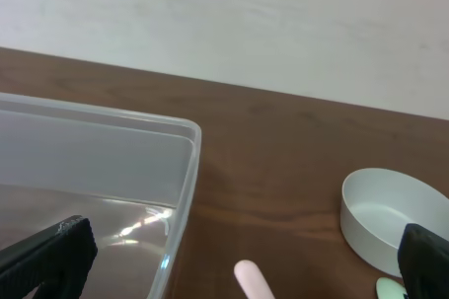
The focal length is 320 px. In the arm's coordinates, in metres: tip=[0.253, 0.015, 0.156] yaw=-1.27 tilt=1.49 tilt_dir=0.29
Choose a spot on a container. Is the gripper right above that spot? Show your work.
Container: pixel (390, 200)
Spot straight below the gripper: below the image
Offset right in the image ≈ 0.181 m
Offset up in the image ≈ 0.213 m
Image right, in the arm's axes = (cos(yaw), sin(yaw)) = (cos(-1.27), sin(-1.27)) = (0.296, -0.955)
Image up, in the arm's axes = (-sin(yaw), cos(yaw)) = (0.955, 0.296)
Move = offset right × image right + offset up × image up = 0.181 × (0.296, -0.955) + 0.213 × (0.955, 0.296) = (0.257, -0.110) m
Goal = tip + move = (0.253, 0.015) + (0.257, -0.110) = (0.510, -0.095) m
Distance to move = √(0.257² + (-0.110)²) = 0.280 m
Lined up (within 0.02 m)? 0.280 ≥ 0.02, so no
